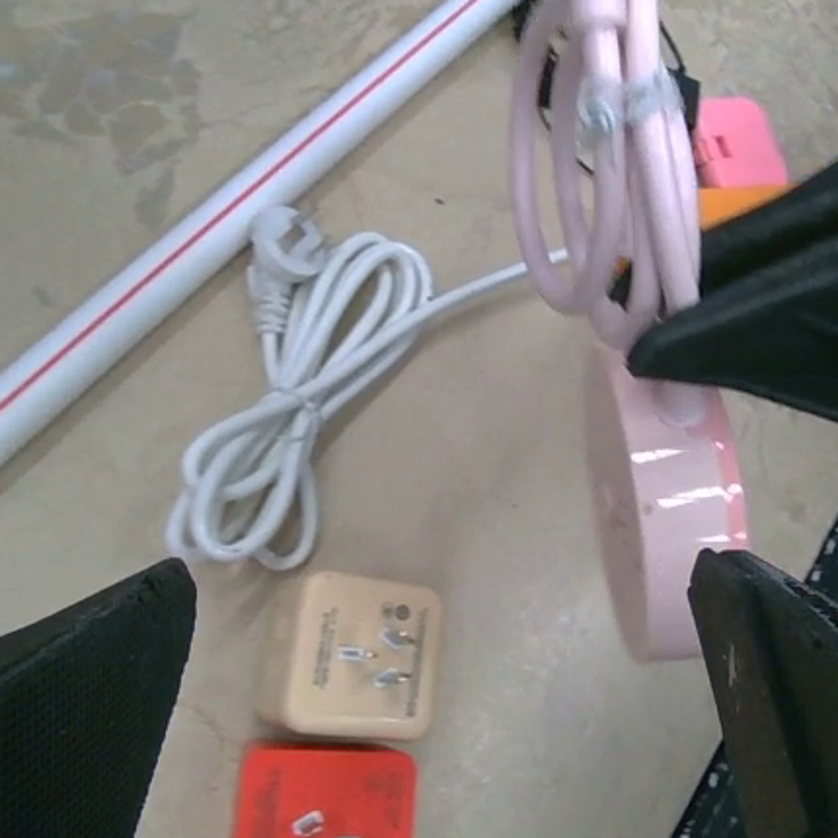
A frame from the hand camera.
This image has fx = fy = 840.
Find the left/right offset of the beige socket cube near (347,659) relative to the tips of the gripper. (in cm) 4.7 cm to the left
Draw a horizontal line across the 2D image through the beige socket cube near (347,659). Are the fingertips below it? no
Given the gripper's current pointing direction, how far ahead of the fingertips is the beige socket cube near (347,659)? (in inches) 2.2 in
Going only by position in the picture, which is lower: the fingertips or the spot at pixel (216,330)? the fingertips
